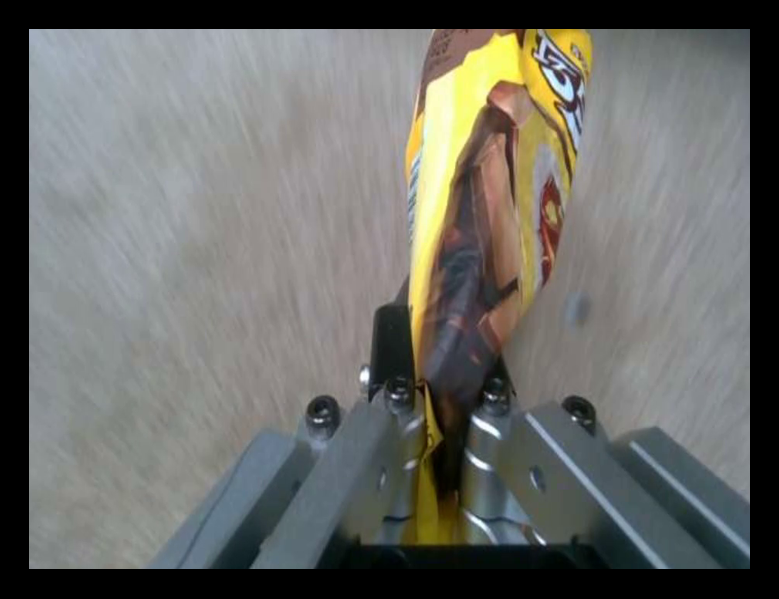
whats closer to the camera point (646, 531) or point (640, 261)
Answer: point (646, 531)
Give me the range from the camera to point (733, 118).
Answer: roughly 0.195 m
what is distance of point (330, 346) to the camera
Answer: roughly 0.180 m
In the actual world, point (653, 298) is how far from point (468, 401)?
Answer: roughly 0.130 m
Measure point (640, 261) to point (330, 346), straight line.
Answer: roughly 0.154 m
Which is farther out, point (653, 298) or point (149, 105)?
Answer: point (149, 105)
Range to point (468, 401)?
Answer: roughly 0.103 m
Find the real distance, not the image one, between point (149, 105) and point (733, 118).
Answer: roughly 0.317 m
